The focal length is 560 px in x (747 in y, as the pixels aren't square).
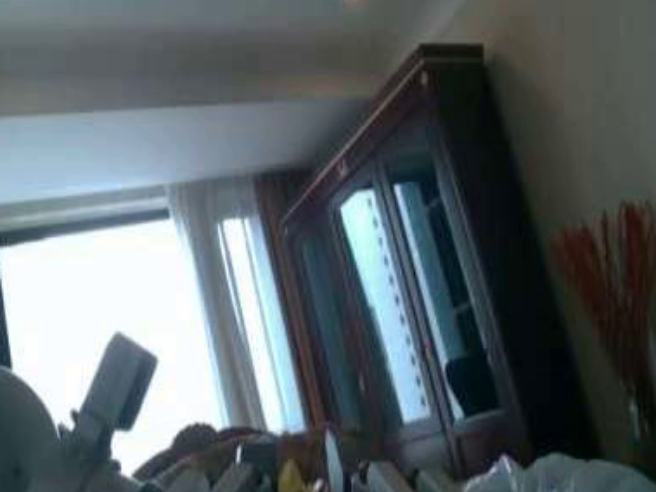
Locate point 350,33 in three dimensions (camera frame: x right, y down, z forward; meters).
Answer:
(0.115, -0.898, 3.236)

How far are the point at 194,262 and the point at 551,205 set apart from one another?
2.07m

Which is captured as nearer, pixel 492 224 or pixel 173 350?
pixel 492 224

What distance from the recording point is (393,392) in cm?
302.9

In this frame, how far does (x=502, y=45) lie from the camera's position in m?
2.81

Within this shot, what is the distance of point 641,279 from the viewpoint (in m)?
2.27

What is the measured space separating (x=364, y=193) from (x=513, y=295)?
0.88 m

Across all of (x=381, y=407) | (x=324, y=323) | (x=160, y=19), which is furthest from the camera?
(x=324, y=323)

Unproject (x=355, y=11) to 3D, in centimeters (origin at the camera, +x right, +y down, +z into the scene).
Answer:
(13.6, -93.7, 305.9)

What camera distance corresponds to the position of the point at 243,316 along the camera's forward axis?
3.63m

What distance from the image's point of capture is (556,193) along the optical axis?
2655 millimetres

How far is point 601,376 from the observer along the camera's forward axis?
2550 mm

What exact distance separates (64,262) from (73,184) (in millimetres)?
465

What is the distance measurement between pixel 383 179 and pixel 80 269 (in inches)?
74.13

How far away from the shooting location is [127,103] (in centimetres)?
259.2

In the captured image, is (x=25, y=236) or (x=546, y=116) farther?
(x=25, y=236)

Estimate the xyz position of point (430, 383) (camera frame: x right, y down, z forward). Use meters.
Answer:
(0.489, 0.504, 2.803)

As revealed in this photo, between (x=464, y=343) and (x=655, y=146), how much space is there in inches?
36.88

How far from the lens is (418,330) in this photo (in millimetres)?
2832

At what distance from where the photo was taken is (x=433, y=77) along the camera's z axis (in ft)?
8.66

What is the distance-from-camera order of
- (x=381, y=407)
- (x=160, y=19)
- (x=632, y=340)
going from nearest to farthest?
(x=632, y=340) < (x=160, y=19) < (x=381, y=407)

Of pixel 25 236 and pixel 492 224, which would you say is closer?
pixel 492 224

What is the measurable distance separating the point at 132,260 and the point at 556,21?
254.7cm
